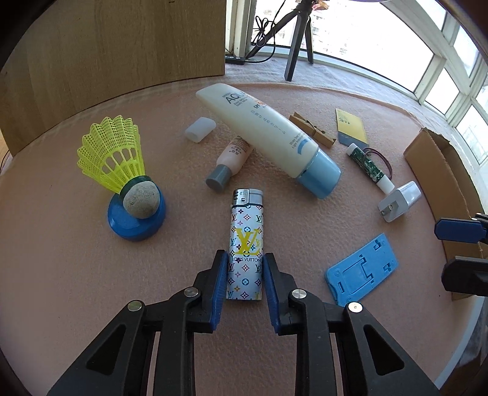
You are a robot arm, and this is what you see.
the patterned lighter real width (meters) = 0.023
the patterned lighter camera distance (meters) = 0.124
